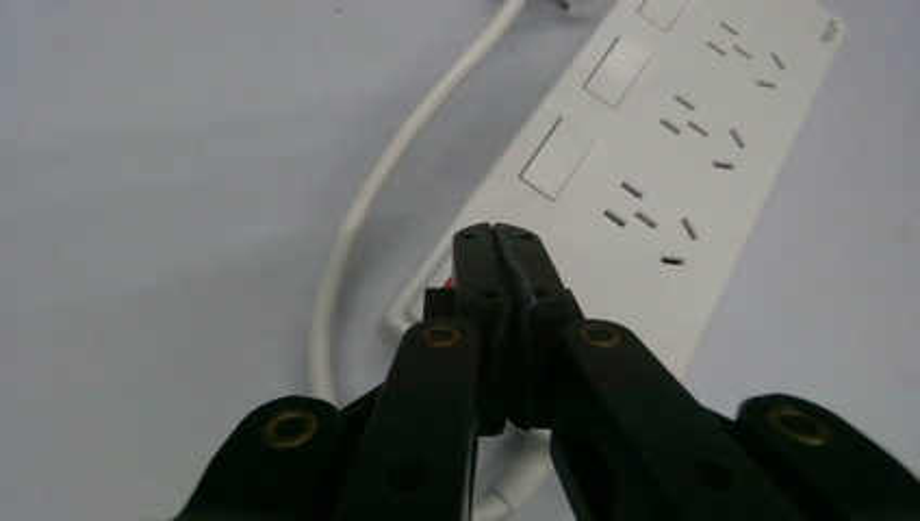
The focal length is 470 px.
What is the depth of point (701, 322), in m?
0.149
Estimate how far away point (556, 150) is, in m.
0.156
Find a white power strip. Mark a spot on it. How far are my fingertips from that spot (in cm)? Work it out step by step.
Where the fingertips would meet: pixel (502, 269), depth ≈ 11.2 cm
White power strip: pixel (634, 174), depth ≈ 16.0 cm
Ahead = object depth − fingertip depth = 16.0 − 11.2 = 4.8 cm
Right of the fingertips ≈ 4.9 cm
Down from the fingertips ≈ -3.1 cm
Straight-line distance = √(ahead² + right² + down²) = √(4.8² + 4.9² + (-3.1)²) = 7.5 cm
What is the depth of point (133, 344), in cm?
14.1
